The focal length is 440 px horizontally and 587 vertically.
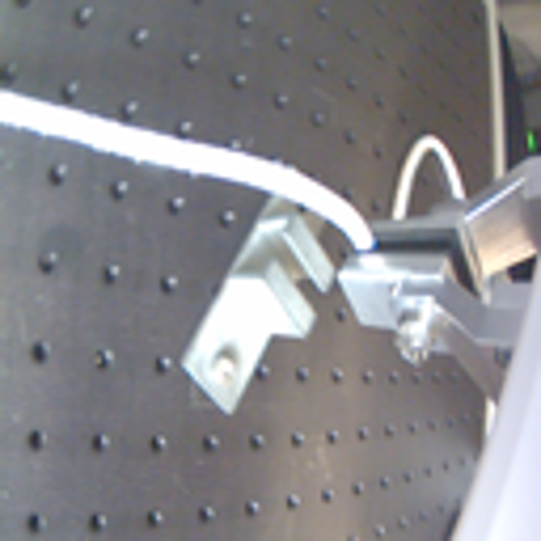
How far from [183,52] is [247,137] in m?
0.041

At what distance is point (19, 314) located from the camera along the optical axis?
5.59 inches

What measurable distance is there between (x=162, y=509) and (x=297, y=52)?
0.178m

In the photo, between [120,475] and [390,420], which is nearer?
[120,475]

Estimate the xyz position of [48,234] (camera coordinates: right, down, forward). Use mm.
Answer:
(-80, -10, 149)

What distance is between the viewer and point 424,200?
0.285 metres

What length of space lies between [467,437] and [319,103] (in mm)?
229

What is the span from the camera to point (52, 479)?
0.147 meters

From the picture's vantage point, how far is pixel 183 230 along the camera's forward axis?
0.182 metres

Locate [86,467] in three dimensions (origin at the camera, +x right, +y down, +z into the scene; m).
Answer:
(-0.069, 0.057, 0.155)

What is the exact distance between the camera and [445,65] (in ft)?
1.019

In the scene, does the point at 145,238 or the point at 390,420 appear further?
the point at 390,420

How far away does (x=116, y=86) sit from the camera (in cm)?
16.5

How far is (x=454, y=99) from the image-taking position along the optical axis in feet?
1.036

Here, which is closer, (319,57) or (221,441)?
(221,441)

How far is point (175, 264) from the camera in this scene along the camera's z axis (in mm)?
179

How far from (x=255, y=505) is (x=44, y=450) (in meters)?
0.100
